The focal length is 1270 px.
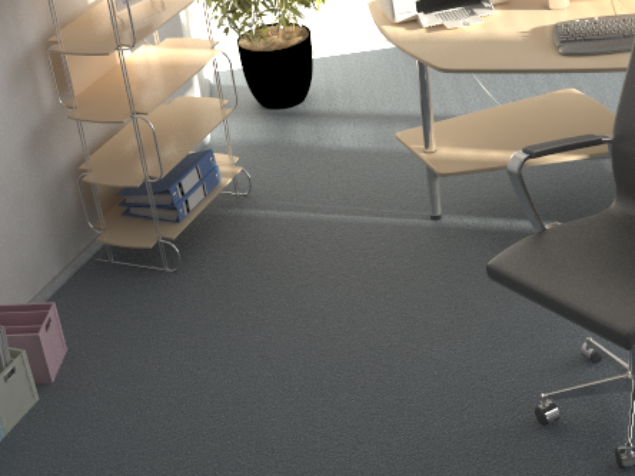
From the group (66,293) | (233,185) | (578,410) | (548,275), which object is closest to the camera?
(548,275)

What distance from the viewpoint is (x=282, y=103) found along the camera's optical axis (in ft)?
18.5

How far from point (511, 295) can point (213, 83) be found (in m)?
2.34

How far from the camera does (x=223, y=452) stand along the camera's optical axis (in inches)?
145

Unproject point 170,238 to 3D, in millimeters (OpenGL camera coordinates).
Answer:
(-527, 0, -4535)

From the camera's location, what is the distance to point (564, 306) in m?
3.21

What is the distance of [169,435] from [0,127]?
4.02ft

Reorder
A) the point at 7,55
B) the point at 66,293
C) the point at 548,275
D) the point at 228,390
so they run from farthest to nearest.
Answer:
1. the point at 66,293
2. the point at 7,55
3. the point at 228,390
4. the point at 548,275

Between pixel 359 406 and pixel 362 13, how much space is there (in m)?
2.78

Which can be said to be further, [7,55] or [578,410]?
[7,55]

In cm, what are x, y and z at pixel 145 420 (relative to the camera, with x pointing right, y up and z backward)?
(-53, -56, -386)

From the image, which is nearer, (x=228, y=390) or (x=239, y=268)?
(x=228, y=390)

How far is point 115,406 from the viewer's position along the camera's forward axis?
12.9ft

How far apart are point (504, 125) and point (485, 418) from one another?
1359 millimetres

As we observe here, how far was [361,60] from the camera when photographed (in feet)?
19.9

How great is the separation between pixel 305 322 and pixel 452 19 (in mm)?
1163

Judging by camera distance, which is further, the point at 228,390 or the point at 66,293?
the point at 66,293

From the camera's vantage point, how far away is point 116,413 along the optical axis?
391 cm

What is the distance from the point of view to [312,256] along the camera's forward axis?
4569 mm

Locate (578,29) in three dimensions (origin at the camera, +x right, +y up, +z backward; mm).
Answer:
(841, 675, -4119)

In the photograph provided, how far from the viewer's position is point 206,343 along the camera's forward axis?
4177 mm

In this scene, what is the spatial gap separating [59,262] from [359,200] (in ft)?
3.81

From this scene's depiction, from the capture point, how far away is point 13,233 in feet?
14.3
